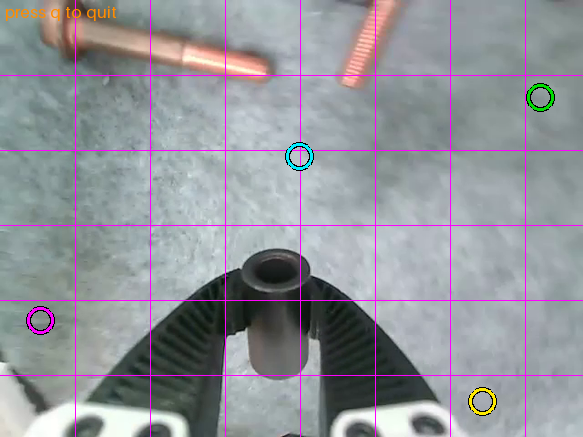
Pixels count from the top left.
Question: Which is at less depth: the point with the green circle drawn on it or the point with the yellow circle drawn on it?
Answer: the point with the green circle drawn on it

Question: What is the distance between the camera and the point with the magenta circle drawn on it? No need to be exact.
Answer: 207 mm

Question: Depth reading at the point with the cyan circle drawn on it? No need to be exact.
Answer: 169 mm

